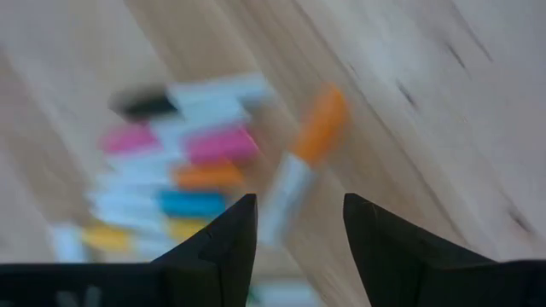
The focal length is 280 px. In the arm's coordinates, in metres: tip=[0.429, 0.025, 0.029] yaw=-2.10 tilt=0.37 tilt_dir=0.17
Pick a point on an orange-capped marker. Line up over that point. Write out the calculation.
Orange-capped marker: pixel (304, 158)
Going straight down, the gripper lands at: (311, 184)
Offset right in the picture: about -0.002 m
Offset up in the picture: about 0.014 m
Picture right, in the arm's axes = (cos(yaw), sin(yaw)) = (cos(-2.10), sin(-2.10)) = (-0.505, -0.863)
Picture up, in the arm's axes = (-sin(yaw), cos(yaw)) = (0.863, -0.505)
Move = offset right * picture right + offset up * picture up = -0.002 * (-0.505, -0.863) + 0.014 * (0.863, -0.505) = (0.013, -0.005) m
New position = tip + move = (0.429, 0.025) + (0.013, -0.005) = (0.442, 0.020) m
Length of the move = sqrt(0.013^2 + (-0.005)^2) = 0.014 m
Lined up before the move (within 0.02 m)? 0.014 < 0.02, so yes
